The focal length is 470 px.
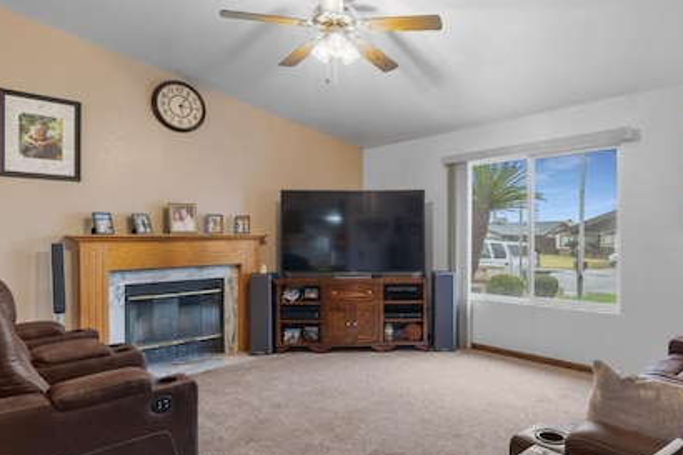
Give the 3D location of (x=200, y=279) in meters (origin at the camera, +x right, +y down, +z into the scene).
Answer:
(-1.36, 0.52, 4.98)

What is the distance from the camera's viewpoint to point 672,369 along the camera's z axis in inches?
94.2

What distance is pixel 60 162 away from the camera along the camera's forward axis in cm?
432

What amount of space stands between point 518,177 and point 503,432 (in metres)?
2.74

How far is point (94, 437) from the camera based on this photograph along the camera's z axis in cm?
205

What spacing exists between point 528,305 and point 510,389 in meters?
1.10

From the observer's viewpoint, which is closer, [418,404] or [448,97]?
[418,404]

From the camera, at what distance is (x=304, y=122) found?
561 cm

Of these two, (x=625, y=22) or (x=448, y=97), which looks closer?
(x=625, y=22)

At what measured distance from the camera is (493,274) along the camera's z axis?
4886mm

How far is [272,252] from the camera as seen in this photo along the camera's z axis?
5590 mm

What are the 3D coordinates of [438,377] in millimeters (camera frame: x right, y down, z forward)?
(861, 1292, 3943)

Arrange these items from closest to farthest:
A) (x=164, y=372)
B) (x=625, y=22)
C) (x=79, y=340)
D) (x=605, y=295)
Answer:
1. (x=625, y=22)
2. (x=79, y=340)
3. (x=605, y=295)
4. (x=164, y=372)

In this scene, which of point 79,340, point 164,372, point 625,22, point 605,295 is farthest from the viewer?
point 164,372

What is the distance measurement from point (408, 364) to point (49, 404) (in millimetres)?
3067

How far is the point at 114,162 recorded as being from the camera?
457 centimetres

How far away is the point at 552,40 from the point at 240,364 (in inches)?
152

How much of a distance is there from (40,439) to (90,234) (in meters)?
2.75

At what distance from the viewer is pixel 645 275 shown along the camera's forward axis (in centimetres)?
346

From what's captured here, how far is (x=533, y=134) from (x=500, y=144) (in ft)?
1.24

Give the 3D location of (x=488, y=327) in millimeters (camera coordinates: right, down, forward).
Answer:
(1574, 1053, 4748)

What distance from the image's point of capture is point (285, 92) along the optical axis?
487cm

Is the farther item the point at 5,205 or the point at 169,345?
the point at 169,345
